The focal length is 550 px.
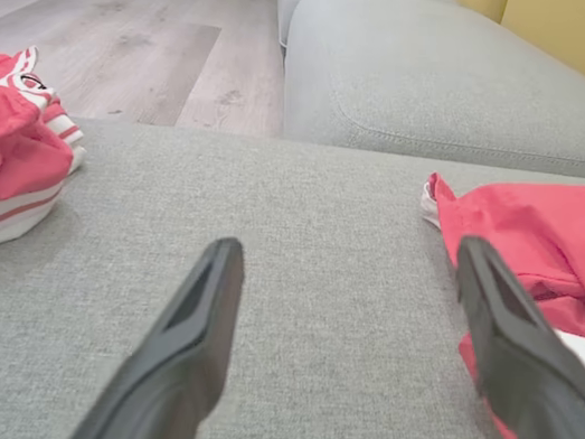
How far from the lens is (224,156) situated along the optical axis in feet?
1.333

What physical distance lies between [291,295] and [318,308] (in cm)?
1.5

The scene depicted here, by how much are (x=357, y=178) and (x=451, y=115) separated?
1.034ft

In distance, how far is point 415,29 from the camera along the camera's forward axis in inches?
39.38

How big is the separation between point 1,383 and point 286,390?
0.105 metres

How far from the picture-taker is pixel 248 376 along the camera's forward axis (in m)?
0.224

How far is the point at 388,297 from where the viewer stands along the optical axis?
27.2 centimetres

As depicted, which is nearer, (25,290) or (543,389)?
(543,389)

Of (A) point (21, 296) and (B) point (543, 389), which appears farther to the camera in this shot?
(A) point (21, 296)

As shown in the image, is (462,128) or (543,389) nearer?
(543,389)

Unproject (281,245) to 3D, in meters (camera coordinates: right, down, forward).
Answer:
(-0.005, 0.014, 0.300)

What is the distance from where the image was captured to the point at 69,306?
0.246m

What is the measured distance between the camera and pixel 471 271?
0.094 metres

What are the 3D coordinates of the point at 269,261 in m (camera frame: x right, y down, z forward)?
(-0.011, 0.022, 0.286)

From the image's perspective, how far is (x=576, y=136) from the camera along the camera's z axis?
0.660 meters

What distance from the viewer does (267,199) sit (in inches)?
13.56

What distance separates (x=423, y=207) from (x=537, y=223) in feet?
0.305

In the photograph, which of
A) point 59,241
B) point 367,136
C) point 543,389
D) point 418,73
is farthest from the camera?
point 418,73

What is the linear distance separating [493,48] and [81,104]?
38.89 inches

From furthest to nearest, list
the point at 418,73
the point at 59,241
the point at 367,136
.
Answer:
1. the point at 418,73
2. the point at 367,136
3. the point at 59,241

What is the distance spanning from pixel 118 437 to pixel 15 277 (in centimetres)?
21.7

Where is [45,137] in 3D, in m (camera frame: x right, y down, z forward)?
(-0.127, -0.043, 0.295)

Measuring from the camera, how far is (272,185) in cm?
36.4
